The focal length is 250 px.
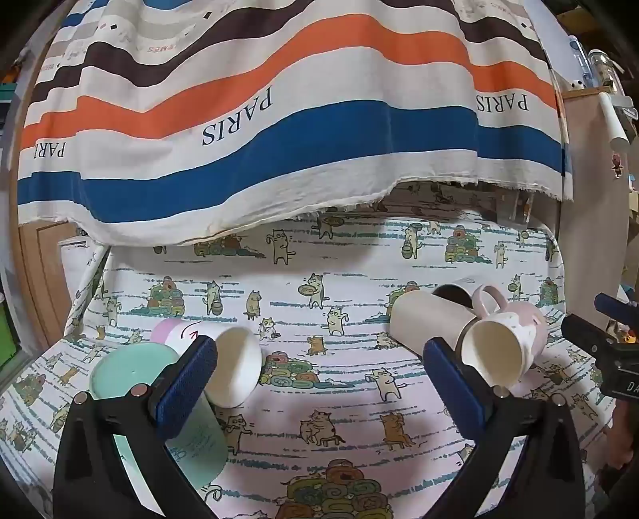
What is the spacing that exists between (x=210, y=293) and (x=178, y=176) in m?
0.181

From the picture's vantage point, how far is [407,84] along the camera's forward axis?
26.1cm

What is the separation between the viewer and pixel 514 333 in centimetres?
16.6

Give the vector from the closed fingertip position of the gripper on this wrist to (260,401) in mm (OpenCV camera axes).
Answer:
(-55, 95, 76)

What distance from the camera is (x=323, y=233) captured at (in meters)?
0.348

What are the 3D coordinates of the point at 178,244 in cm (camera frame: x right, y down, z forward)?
(-17.5, -2.8, 27.0)

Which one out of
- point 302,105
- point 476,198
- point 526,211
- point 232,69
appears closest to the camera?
point 302,105

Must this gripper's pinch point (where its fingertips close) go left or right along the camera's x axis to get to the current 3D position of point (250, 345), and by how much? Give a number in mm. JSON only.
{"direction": "left", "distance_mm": 68}

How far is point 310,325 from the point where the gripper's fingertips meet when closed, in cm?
22.6

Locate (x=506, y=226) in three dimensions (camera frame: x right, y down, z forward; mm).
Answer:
(373, -80, 379)

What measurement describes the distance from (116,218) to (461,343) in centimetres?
45.2

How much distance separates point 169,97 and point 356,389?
47.1 cm

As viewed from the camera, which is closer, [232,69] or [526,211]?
[232,69]

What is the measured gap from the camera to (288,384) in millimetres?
234

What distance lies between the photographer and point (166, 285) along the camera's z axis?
0.345 m

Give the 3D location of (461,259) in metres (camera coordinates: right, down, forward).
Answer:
(0.242, -0.012, 0.367)

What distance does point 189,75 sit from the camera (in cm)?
24.7

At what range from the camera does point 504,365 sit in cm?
17.9

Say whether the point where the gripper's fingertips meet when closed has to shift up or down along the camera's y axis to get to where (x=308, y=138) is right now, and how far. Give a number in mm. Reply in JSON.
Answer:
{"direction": "up", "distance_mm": 163}

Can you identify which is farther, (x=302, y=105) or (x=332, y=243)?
(x=332, y=243)

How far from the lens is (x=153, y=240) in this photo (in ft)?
0.869

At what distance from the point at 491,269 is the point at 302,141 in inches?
15.25

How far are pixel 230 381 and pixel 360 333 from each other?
18.6 centimetres

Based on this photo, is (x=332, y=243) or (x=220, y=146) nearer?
(x=220, y=146)

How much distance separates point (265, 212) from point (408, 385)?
237 millimetres

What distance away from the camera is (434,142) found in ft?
0.925

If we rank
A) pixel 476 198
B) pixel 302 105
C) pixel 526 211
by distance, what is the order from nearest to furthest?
pixel 302 105 → pixel 526 211 → pixel 476 198
